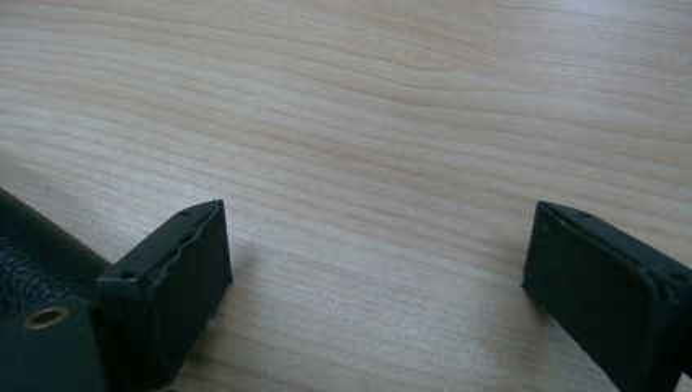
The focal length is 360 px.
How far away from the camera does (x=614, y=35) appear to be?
145mm

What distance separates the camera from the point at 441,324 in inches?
3.61

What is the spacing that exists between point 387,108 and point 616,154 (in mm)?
77

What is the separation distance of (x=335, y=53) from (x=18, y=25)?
0.137 meters

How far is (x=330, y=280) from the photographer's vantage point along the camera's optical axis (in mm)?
97

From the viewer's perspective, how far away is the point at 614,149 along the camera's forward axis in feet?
0.386

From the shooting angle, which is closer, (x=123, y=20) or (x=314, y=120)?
(x=314, y=120)

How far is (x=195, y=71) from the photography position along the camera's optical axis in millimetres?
136

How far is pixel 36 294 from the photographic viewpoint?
0.254 ft

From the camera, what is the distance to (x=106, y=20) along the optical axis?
152 mm

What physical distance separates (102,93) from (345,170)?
0.319 feet

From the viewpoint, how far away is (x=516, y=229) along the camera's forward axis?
0.341 ft

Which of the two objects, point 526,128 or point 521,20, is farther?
point 521,20

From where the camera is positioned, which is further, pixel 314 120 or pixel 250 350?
pixel 314 120

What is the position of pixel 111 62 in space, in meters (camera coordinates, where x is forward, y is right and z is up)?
(0.139, -0.092, 0.053)

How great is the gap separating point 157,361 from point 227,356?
0.030 m

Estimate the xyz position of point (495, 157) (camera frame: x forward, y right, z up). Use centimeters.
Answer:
(11.6, 5.0, 1.3)
